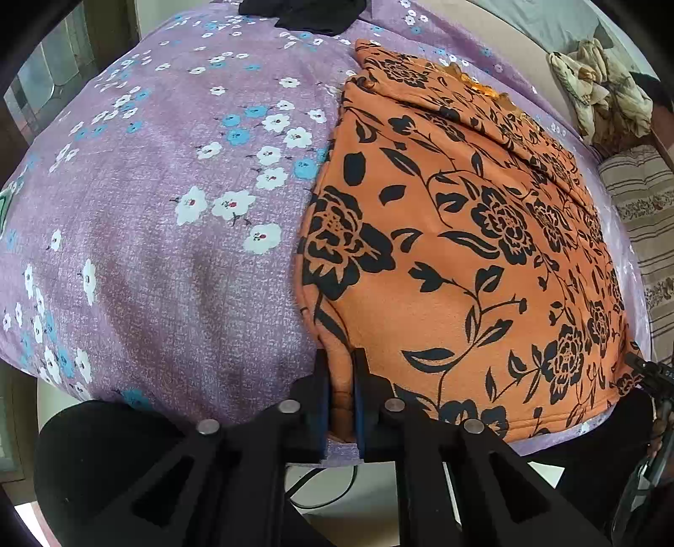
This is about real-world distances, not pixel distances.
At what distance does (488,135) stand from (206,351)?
1.137 ft

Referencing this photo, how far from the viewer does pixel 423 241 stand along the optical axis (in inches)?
6.14

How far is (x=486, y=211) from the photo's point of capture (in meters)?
0.176

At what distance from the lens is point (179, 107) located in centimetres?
18.0

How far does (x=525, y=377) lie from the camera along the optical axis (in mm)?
142

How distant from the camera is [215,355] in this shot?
0.125m

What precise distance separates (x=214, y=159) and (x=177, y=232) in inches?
2.67

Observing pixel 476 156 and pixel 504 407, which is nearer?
pixel 504 407

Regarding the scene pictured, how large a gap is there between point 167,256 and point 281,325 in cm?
8.3

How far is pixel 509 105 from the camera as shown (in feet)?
1.031

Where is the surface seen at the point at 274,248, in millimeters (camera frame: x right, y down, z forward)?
(-37, -24, 148)

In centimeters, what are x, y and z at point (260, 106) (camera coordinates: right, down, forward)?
(-7.4, -17.5, 19.4)

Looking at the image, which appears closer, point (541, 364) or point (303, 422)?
point (303, 422)

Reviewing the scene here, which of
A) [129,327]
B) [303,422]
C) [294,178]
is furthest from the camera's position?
[294,178]

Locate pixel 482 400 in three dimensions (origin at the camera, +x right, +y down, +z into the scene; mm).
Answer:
(91, 70, 134)

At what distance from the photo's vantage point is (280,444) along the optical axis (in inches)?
2.41

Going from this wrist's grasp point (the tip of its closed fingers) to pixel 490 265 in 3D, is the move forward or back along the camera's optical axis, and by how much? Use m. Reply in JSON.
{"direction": "forward", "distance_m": 0.030}

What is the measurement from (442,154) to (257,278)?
0.182 meters

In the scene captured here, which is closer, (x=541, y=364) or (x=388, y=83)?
(x=541, y=364)

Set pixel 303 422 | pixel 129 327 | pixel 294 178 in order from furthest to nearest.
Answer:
pixel 294 178, pixel 129 327, pixel 303 422

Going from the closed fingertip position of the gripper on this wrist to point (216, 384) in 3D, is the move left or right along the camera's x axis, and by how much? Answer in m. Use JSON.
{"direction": "left", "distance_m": 0.064}

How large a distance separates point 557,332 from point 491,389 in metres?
0.093

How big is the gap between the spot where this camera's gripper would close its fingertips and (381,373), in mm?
26

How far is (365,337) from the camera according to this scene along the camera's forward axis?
0.441 feet

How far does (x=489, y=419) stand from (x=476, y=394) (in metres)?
0.022

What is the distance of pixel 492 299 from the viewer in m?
0.152

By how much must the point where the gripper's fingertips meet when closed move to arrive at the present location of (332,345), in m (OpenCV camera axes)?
(-0.002, -0.010, -0.017)
